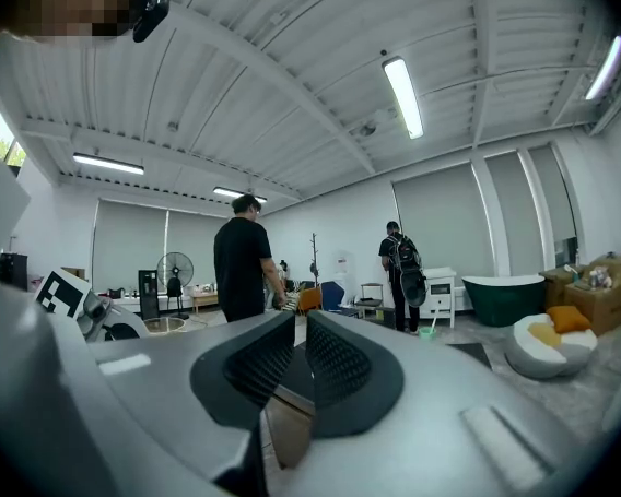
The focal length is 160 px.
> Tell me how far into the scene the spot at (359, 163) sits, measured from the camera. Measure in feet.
10.0
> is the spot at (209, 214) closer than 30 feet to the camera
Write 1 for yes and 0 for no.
1
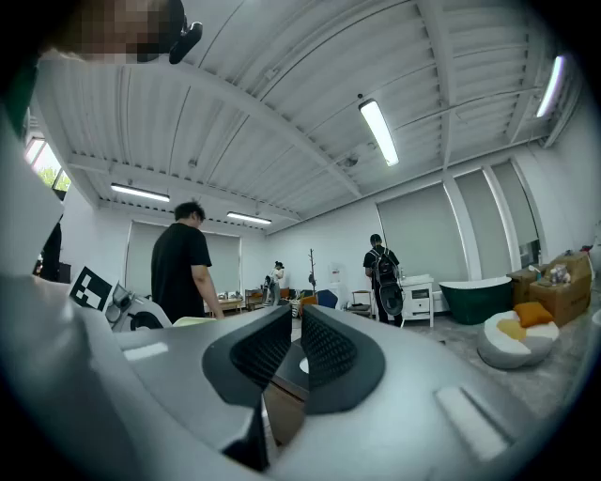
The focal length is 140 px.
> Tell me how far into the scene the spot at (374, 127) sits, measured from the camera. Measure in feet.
4.3
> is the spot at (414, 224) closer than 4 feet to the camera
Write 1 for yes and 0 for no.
0
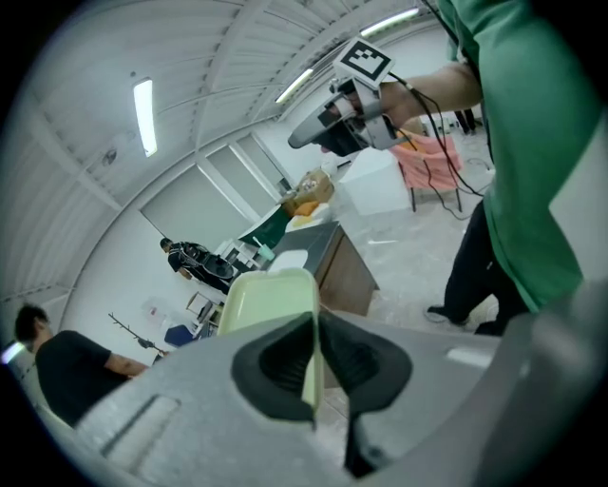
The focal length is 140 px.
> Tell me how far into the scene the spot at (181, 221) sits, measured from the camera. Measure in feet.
8.4
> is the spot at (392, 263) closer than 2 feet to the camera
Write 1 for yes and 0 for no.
0
